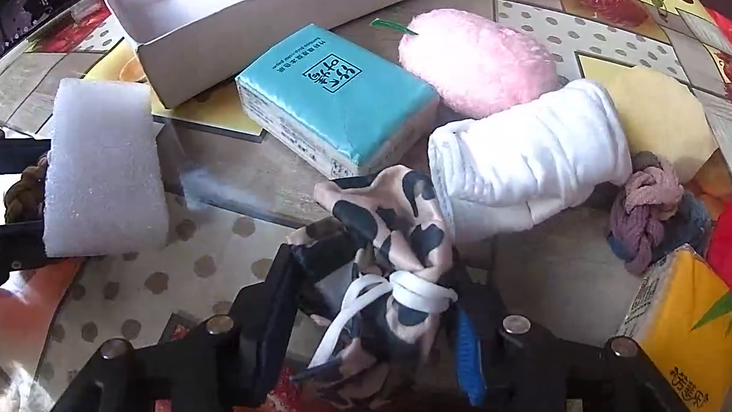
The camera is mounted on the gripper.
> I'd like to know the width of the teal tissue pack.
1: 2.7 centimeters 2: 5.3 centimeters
2
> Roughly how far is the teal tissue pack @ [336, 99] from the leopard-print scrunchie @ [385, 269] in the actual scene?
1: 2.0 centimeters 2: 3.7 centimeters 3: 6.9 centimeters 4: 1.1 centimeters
3
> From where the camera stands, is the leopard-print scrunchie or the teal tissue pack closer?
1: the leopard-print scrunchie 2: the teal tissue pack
1
